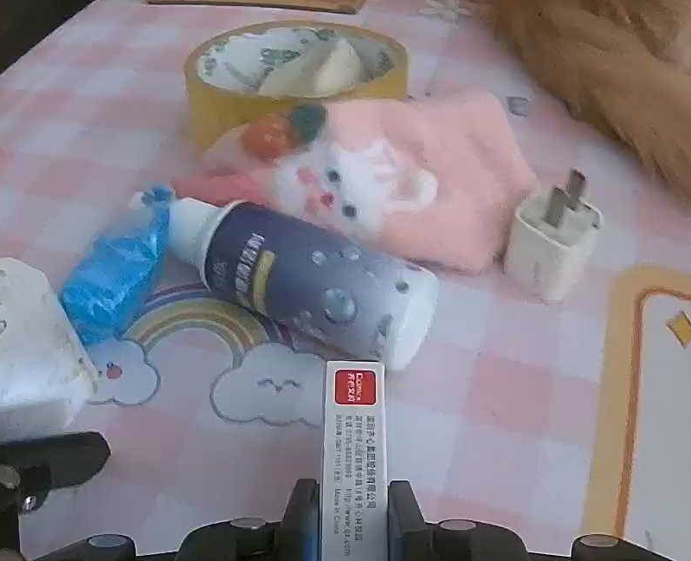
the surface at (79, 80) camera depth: 33.3 cm.
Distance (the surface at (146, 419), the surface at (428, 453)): 8.8 cm.
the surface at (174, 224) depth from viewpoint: 21.2 cm.
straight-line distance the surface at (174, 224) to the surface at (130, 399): 6.0 cm.
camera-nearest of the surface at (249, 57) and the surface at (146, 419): The surface at (146, 419).
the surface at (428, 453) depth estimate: 18.6 cm.
